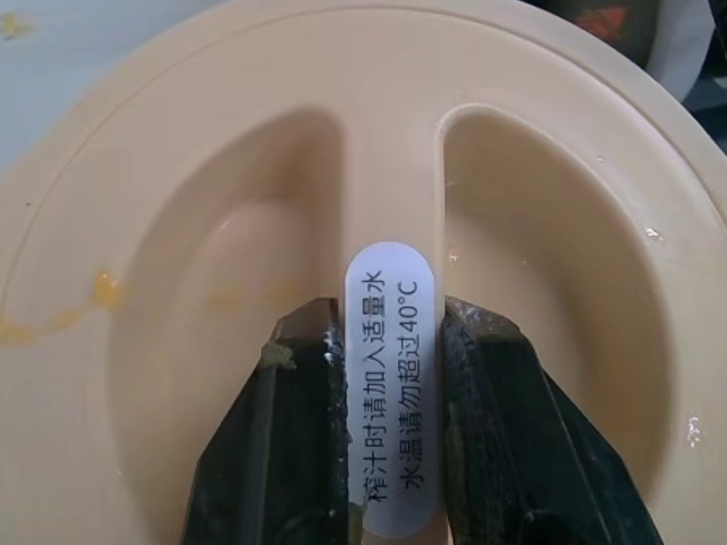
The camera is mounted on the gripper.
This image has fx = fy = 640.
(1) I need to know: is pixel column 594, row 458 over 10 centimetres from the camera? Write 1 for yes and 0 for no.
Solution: 0
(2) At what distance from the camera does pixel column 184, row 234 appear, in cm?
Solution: 10.8 centimetres
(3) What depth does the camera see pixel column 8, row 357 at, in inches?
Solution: 3.6 inches
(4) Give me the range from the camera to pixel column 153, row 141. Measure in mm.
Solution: 103 millimetres
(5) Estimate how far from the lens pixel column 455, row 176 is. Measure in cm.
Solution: 11.7 centimetres
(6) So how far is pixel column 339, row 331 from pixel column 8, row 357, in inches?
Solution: 2.0 inches
